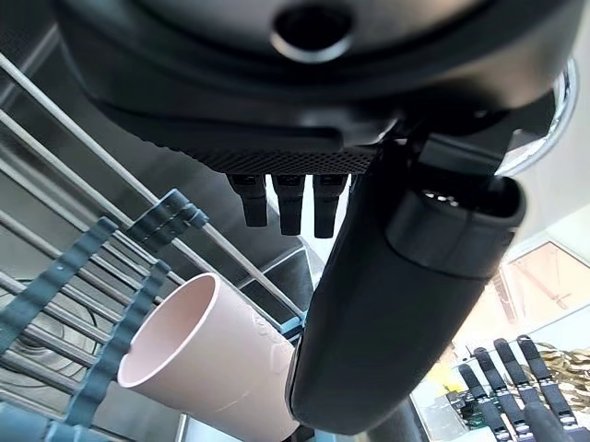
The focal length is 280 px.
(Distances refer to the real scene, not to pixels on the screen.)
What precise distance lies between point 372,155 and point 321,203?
95mm

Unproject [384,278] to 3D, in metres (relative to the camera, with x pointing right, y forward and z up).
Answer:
(0.016, 0.059, -0.010)

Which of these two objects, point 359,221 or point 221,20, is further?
point 359,221

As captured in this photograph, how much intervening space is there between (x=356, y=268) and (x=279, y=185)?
113mm

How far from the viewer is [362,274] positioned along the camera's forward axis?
0.061 meters

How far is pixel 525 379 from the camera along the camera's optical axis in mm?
303

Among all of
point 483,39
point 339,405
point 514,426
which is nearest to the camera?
point 483,39

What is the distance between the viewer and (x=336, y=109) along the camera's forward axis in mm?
45

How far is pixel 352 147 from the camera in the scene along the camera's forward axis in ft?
0.243

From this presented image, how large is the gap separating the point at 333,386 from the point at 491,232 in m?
0.058

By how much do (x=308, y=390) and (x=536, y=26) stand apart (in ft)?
0.303

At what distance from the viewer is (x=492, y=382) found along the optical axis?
321 millimetres

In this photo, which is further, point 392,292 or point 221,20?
point 392,292

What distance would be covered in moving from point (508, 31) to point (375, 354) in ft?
0.221

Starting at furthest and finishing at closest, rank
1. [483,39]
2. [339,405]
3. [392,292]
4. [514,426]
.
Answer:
[514,426] > [339,405] > [392,292] > [483,39]

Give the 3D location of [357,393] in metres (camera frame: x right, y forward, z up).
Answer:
(0.014, 0.080, -0.046)

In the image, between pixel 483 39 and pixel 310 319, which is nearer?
pixel 483 39

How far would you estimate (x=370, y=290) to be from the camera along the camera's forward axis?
6.1 cm

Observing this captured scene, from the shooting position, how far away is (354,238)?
0.204 feet

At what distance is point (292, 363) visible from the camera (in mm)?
98

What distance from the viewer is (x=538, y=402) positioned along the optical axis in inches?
11.12

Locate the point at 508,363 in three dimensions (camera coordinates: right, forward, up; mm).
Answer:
(228, 318, -149)
